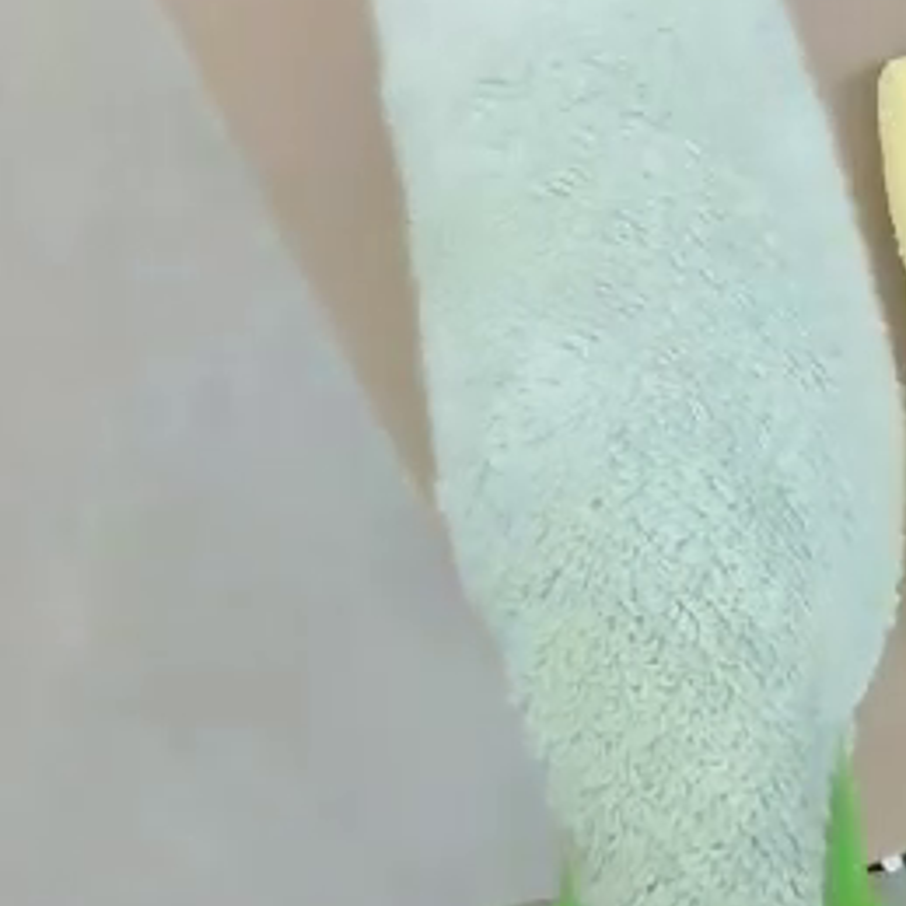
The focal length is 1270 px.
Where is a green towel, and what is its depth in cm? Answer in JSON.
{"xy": [641, 411], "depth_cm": 13.1}
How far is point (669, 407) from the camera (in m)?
0.131
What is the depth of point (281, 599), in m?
1.538
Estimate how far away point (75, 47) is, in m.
1.362
